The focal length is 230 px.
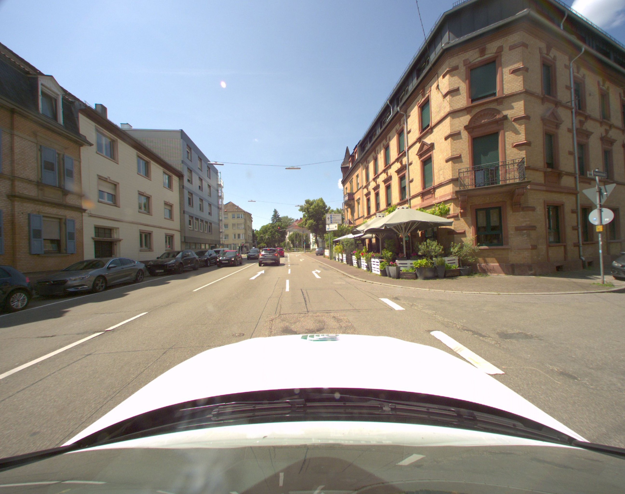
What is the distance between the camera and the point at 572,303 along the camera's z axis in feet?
19.6

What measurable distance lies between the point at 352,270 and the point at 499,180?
28.5 feet

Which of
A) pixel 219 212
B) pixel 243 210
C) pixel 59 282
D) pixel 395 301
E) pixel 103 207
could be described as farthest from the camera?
pixel 243 210

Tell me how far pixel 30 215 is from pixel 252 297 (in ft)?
39.1

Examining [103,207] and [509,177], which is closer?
[509,177]

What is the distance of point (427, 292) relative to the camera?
7.86m

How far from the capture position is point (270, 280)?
11.1 metres

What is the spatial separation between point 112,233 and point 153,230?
14.9ft

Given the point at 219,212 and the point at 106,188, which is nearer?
the point at 106,188

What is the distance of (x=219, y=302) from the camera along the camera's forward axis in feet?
22.0

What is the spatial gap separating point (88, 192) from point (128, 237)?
4.24m

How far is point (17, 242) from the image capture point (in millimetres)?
10166

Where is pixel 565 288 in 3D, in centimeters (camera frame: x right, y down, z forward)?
(826, 142, 778)

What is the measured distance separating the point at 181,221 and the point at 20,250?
52.0 ft

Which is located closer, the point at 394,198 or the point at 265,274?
the point at 265,274

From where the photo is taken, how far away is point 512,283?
890cm

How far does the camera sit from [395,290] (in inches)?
336

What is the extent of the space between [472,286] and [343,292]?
16.4ft

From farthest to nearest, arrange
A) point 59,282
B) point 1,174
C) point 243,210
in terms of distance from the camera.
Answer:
point 243,210, point 1,174, point 59,282

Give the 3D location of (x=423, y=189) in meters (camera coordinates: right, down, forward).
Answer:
(6.56, -3.39, 14.45)

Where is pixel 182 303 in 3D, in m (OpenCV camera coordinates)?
(-3.88, 1.63, 6.74)

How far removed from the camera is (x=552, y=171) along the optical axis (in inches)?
434

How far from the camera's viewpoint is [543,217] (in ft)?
35.1
